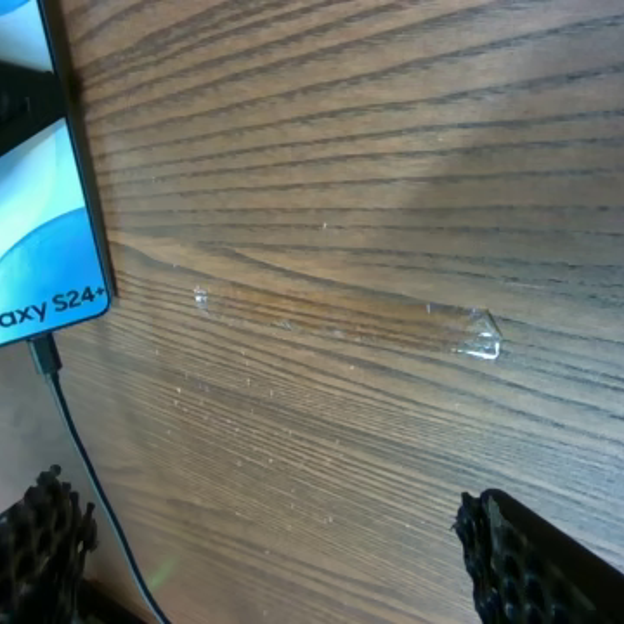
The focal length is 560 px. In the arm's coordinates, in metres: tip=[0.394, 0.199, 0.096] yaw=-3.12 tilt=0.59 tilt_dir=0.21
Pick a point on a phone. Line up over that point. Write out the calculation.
Phone: at (4, 245)
Going straight down, the gripper lands at: (478, 278)
Gap right in the image: about -0.193 m
Gap up in the image: about -0.024 m, after correcting for the viewing angle (in raw pixels, the point is above the landing spot)
Image right, in the arm's axes = (cos(yaw), sin(yaw)) = (cos(-3.12), sin(-3.12)) = (-1.000, -0.022)
Image up, in the arm's axes = (-sin(yaw), cos(yaw)) = (0.022, -1.000)
Move = gap right * image right + gap up * image up = -0.193 * (-1.000, -0.022) + (-0.024) * (0.022, -1.000) = (0.192, 0.028) m
New position = tip + move = (0.394, 0.199) + (0.192, 0.028) = (0.586, 0.227) m
Distance to move = sqrt(0.192^2 + 0.028^2) = 0.194 m
Lined up to begin with (within 0.02 m)? 0.194 >= 0.02, so no
